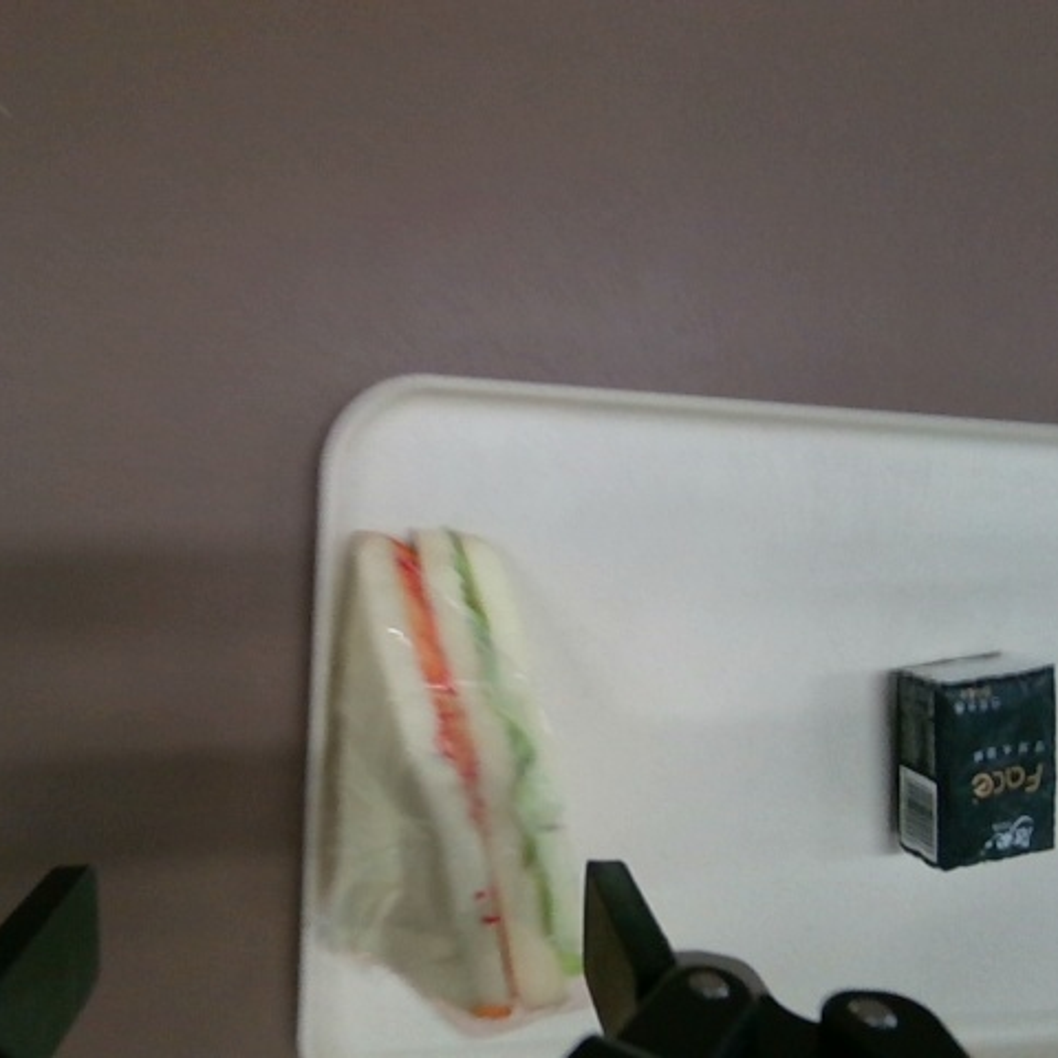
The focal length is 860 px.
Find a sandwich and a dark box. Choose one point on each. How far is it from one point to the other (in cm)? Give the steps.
Sandwich: at (439, 772), depth ~ 23.6 cm
Dark box: at (975, 761), depth ~ 31.4 cm
Gap across the image ~ 19.7 cm
Depth gap = 31.4 - 23.6 = 7.8 cm
Straight-line distance = sqrt(gap across the image**2 + depth gap**2) = sqrt(19.7**2 + 7.8**2) = 21.2 cm
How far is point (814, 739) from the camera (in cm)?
33.2
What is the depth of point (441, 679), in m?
0.259
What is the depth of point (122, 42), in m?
0.271
